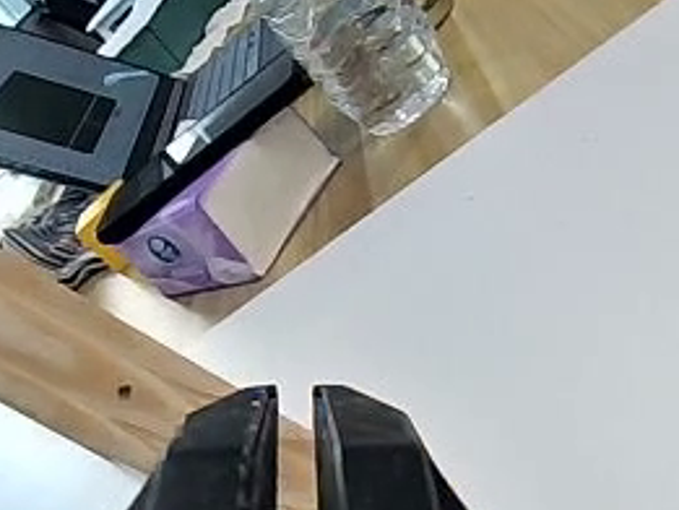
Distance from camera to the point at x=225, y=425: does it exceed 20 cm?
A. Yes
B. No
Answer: B
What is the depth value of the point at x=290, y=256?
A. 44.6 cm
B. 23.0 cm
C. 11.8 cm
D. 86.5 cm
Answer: A
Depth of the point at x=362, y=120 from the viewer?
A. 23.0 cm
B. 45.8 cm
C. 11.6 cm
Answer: B
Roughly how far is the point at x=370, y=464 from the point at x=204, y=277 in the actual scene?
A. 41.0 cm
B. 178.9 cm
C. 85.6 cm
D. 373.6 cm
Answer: A
